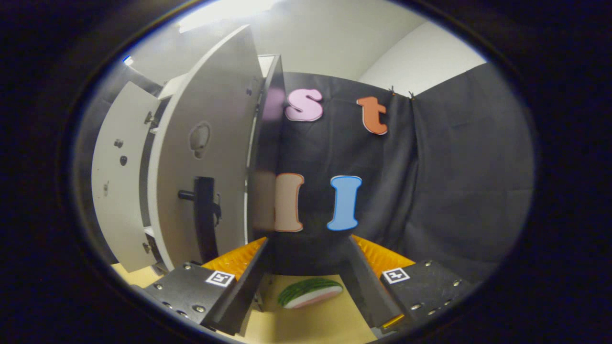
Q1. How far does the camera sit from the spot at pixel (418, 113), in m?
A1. ~0.73 meters

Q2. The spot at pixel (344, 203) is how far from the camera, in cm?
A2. ~74 centimeters

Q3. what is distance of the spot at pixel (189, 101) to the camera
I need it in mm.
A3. ~121 millimeters

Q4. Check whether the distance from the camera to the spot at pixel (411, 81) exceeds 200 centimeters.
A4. no

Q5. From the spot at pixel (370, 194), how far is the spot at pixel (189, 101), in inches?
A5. ~32 inches

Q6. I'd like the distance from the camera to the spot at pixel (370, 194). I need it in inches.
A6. ~30 inches

